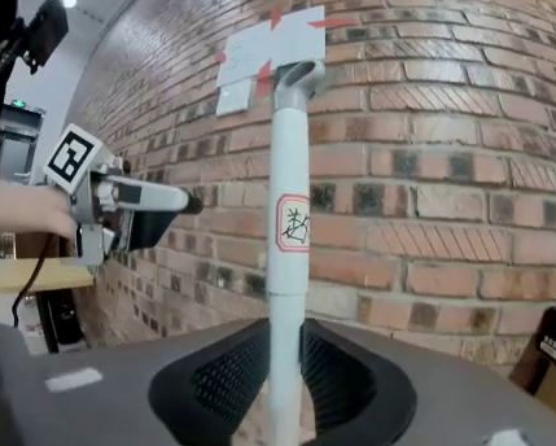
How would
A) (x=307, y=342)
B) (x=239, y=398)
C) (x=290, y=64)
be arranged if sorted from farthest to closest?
(x=290, y=64)
(x=307, y=342)
(x=239, y=398)

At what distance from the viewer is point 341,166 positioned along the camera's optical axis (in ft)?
1.01

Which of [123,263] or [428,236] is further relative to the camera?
[123,263]

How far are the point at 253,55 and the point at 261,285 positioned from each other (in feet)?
1.80

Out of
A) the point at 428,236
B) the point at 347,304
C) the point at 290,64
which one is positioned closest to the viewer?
the point at 428,236

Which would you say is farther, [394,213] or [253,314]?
[253,314]

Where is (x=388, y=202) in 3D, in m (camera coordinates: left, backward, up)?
(-0.169, -0.275, 0.031)

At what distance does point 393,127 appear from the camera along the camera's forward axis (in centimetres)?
27.2

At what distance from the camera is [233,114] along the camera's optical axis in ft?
1.38

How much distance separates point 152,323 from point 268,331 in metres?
0.67

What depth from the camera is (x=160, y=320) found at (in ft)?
1.72

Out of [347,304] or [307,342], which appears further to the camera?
[347,304]

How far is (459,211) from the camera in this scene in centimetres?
22.5

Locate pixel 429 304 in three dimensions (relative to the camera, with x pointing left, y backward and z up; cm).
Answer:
(-23.0, -23.8, -12.4)

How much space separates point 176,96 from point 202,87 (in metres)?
0.13

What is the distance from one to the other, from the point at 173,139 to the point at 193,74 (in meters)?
0.23

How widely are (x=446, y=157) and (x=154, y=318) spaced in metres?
0.83

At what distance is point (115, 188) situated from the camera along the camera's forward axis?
0.563 feet

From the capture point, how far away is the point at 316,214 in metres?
0.33

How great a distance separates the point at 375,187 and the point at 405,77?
0.22m

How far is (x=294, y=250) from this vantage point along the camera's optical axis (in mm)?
98

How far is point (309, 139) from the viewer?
336 mm

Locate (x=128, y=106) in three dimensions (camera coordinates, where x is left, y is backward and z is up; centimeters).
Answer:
(71.8, -73.5, 55.4)
